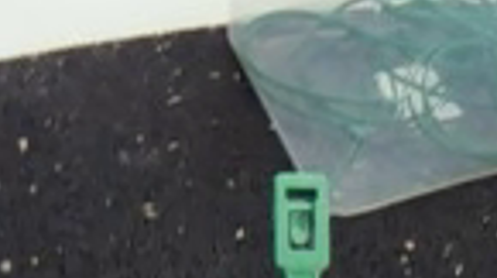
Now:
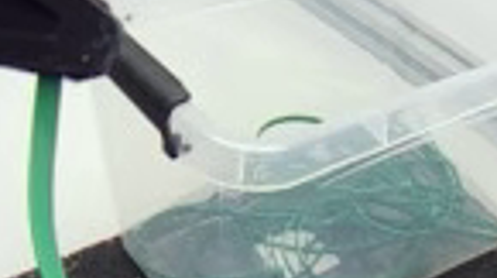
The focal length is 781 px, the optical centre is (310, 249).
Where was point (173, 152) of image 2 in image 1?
out of view
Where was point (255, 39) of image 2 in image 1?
out of view
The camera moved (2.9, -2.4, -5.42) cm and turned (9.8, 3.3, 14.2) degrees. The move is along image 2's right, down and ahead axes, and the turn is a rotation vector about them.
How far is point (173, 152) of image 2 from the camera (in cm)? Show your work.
Match in image 1: out of view, so can't triangulate
Depth ≈ 29.1 cm
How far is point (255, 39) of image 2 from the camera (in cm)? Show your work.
Match in image 1: out of view, so can't triangulate
Depth ≈ 47.4 cm
